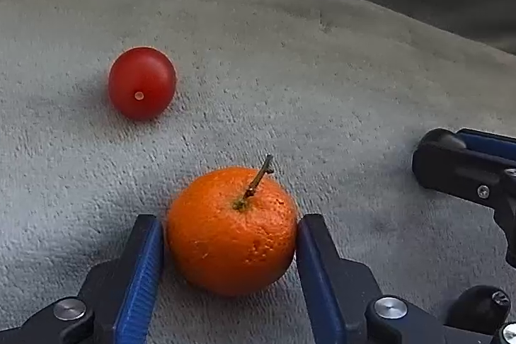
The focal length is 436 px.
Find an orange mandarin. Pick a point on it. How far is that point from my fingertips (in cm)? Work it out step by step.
Where the fingertips would meet: pixel (228, 228), depth ≈ 13.1 cm
Orange mandarin: pixel (232, 241), depth ≈ 10.6 cm
Ahead = object depth - fingertip depth = 10.6 - 13.1 = -2.5 cm
Right of the fingertips ≈ 0.1 cm
Down from the fingertips ≈ -0.3 cm
Straight-line distance = √(ahead² + right² + down²) = √((-2.5)² + 0.1² + (-0.3)²) = 2.5 cm
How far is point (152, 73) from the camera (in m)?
0.144
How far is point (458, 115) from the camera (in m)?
0.205
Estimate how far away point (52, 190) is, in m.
0.126
